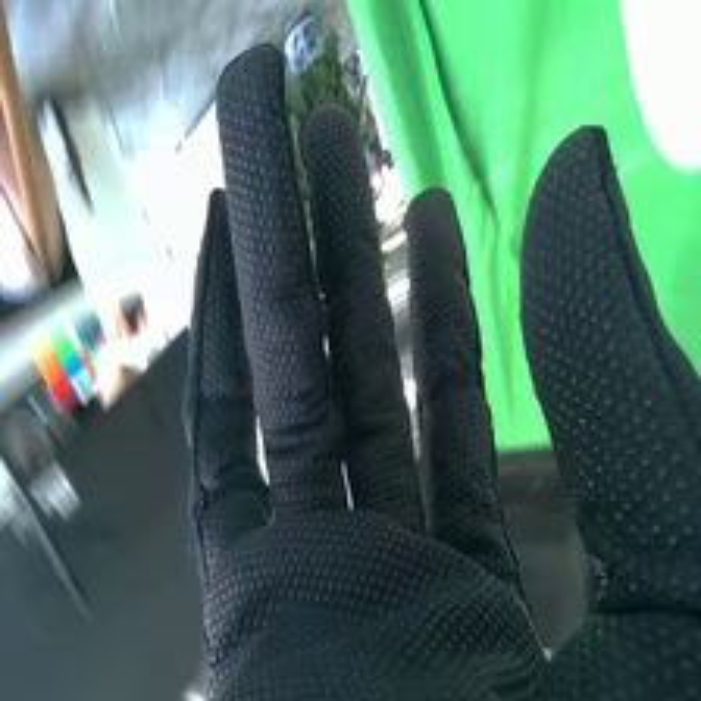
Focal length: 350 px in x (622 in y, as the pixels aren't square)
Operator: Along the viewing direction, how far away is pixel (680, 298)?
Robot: Close to 963 mm.
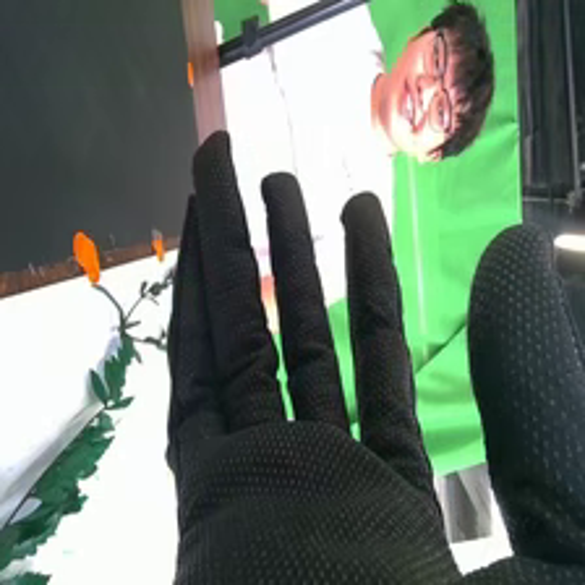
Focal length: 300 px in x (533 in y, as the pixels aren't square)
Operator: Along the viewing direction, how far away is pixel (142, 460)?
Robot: Close to 235 mm.
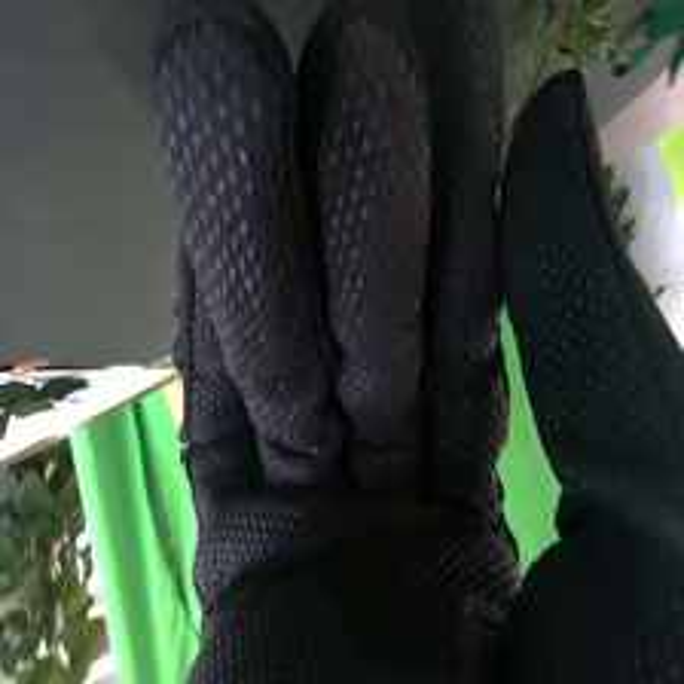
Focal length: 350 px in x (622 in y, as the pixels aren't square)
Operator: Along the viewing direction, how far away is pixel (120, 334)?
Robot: Close to 191 mm.
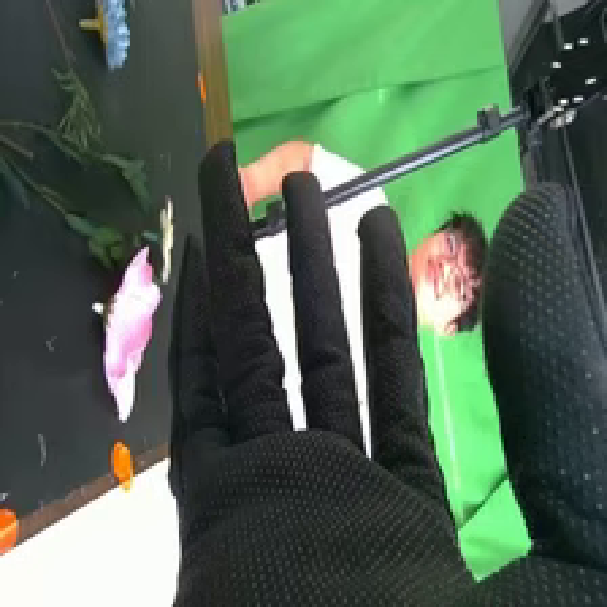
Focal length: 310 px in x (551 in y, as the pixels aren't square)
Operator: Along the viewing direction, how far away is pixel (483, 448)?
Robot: Close to 1261 mm.
